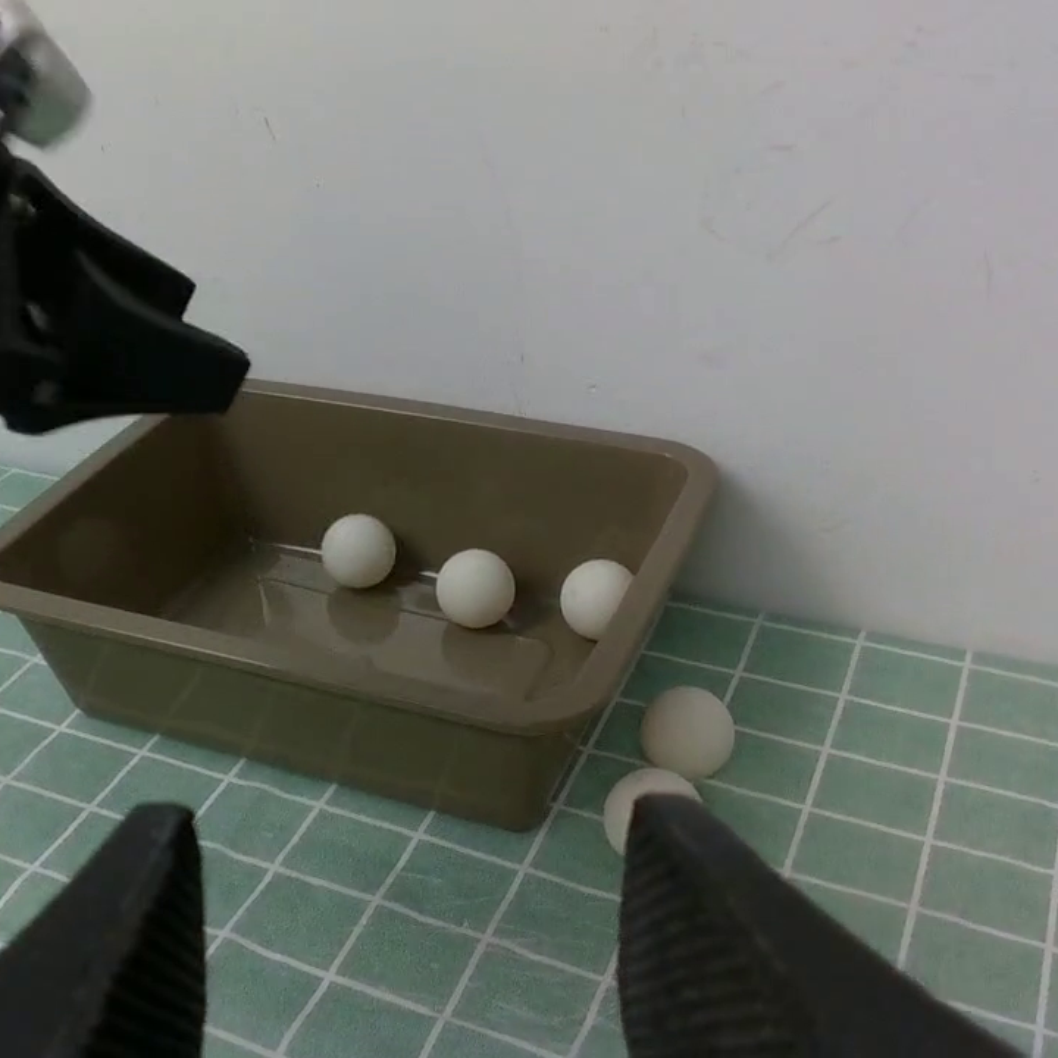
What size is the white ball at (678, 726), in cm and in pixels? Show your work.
Actual size ≈ 3.9 cm
Edges: (645, 712), (730, 749)
Apparent size = sqrt((730 - 645)^2 + (749 - 712)^2) = 93 px
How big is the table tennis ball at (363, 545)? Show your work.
Actual size ≈ 3.9 cm
Edges: (332, 577), (384, 525)
Apparent size = sqrt((384 - 332)^2 + (577 - 525)^2) = 74 px
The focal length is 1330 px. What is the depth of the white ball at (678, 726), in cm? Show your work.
Depth = focal length * actual size / apparent size = 1330 * 3.9 / 93 = 55.8 cm
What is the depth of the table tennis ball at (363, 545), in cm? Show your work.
Depth = focal length * actual size / apparent size = 1330 * 3.9 / 74 = 70.1 cm
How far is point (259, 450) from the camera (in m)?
0.73
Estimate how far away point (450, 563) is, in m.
0.68
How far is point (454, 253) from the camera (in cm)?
64.3
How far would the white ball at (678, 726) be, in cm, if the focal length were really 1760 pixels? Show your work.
Depth = focal length * actual size / apparent size = 1760 * 3.9 / 93 = 73.8 cm
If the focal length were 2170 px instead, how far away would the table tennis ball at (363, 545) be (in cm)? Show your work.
Depth = focal length * actual size / apparent size = 2170 * 3.9 / 74 = 114.4 cm
